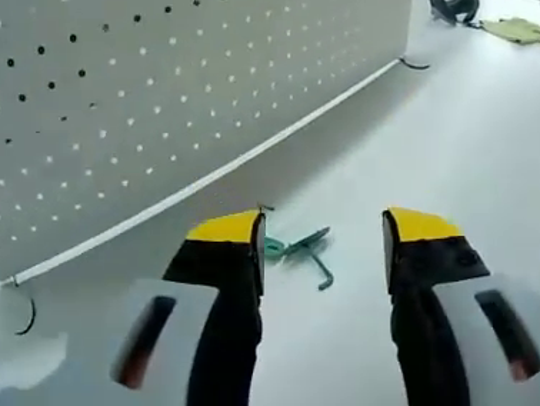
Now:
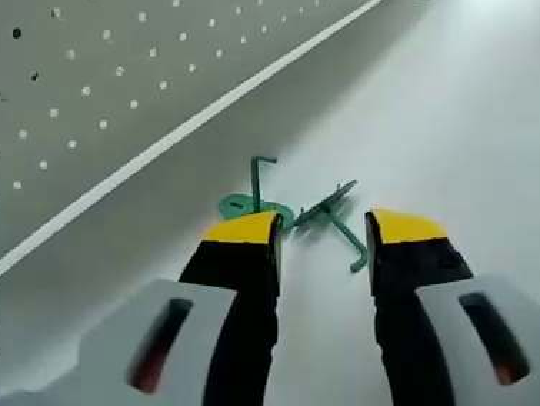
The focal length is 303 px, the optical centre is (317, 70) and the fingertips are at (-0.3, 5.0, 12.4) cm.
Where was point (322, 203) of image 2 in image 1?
[302, 241]
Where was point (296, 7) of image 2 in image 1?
[287, 76]
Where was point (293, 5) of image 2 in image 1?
[285, 74]
